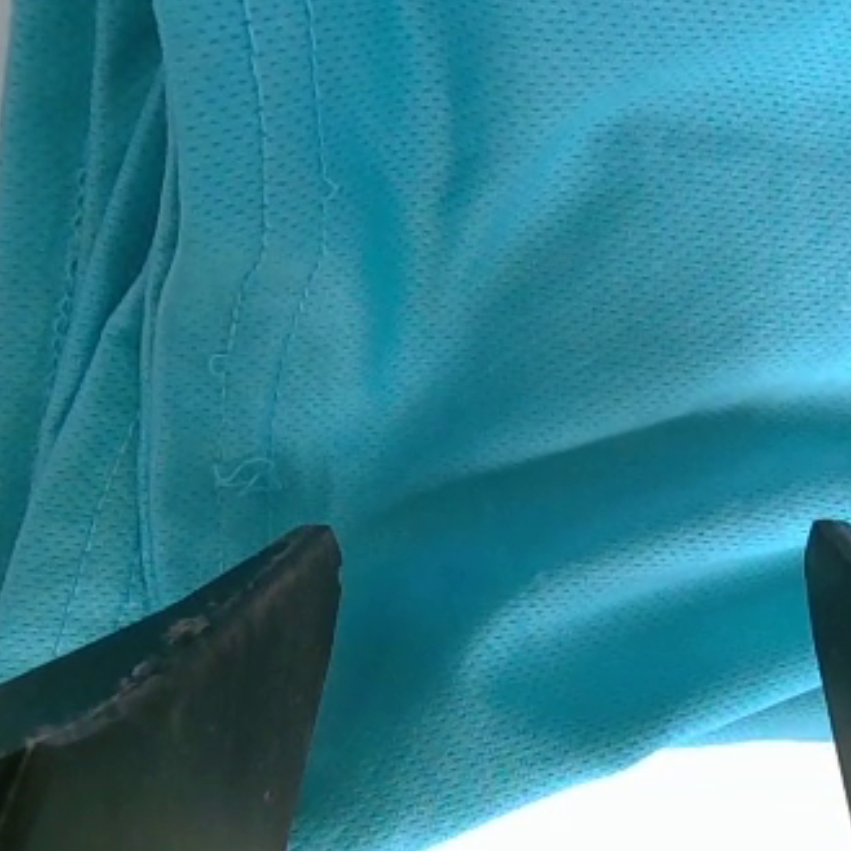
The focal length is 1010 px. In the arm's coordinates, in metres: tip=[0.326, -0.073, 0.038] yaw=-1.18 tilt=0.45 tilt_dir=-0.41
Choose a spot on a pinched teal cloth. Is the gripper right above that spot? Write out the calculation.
Pinched teal cloth: pixel (539, 210)
Where the gripper would land: (522, 458)
Offset right in the image: about 0.005 m
Offset up in the image: about 0.042 m
Image right, in the arm's axes = (cos(yaw), sin(yaw)) = (cos(-1.18), sin(-1.18)) = (0.381, -0.925)
Image up, in the arm's axes = (-sin(yaw), cos(yaw)) = (0.925, 0.381)
Move = offset right * image right + offset up * image up = 0.005 * (0.381, -0.925) + 0.042 * (0.925, 0.381) = (0.041, 0.011) m
Target = tip + move = (0.326, -0.073) + (0.041, 0.011) = (0.367, -0.062) m
Length of the move = sqrt(0.041^2 + 0.011^2) = 0.042 m
Lined up (within 0.02 m)? 0.042 >= 0.02, so no
